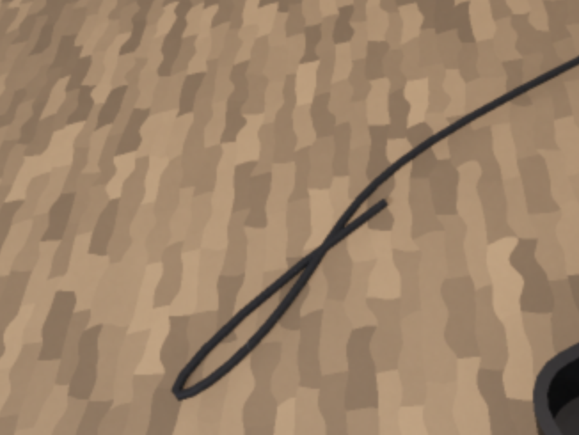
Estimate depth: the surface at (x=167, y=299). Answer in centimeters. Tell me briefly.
The surface at (x=167, y=299) sits about 45.7 cm away.
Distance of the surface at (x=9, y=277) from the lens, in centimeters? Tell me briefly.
About 51.1 cm from the camera.
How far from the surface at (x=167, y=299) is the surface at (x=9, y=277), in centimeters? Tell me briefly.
Roughly 12.3 cm.
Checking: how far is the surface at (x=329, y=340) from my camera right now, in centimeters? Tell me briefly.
About 40.3 cm from the camera.
